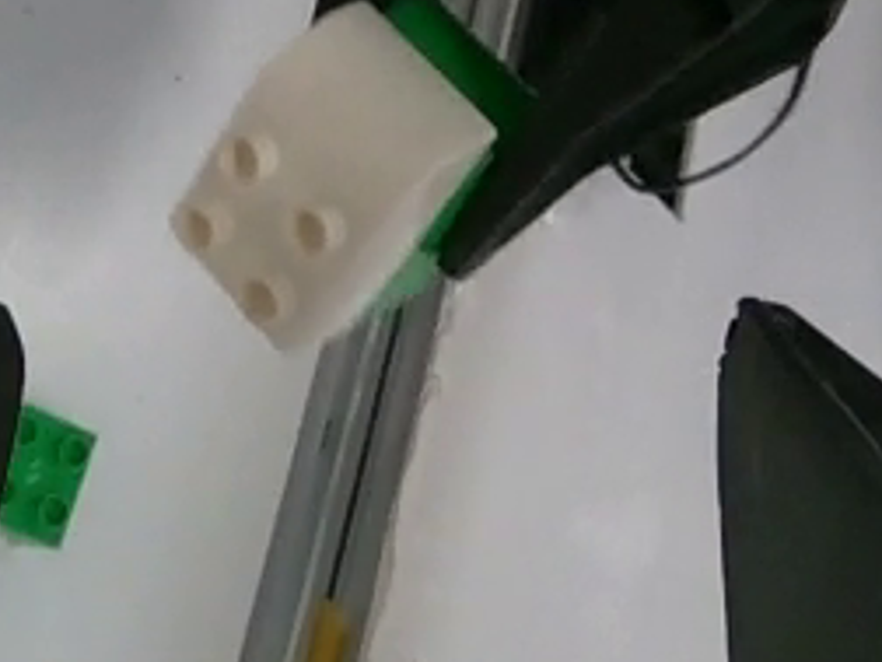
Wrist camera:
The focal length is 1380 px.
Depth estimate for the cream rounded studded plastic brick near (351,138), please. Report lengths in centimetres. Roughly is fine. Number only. 21
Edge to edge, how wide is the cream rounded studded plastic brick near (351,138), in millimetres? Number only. 49
